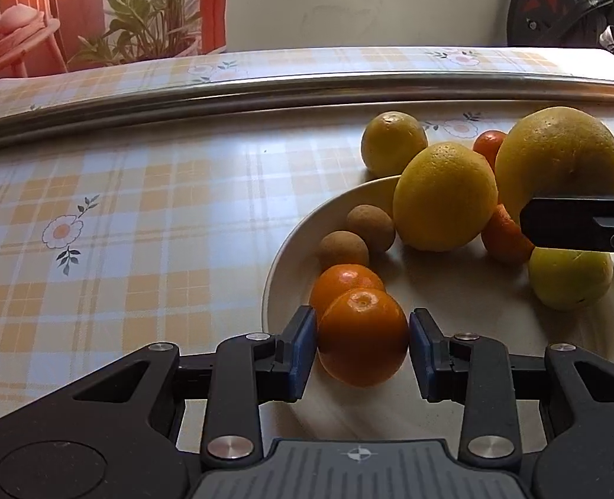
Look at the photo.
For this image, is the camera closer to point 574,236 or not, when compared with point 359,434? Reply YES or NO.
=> YES.
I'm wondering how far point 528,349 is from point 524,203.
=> Roughly 0.093 m.
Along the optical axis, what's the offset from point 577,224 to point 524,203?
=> Roughly 0.024 m.
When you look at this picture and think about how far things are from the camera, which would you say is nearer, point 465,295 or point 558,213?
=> Point 558,213.
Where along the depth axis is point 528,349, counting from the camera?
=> Roughly 0.204 m.
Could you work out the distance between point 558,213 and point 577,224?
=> Roughly 0.008 m.
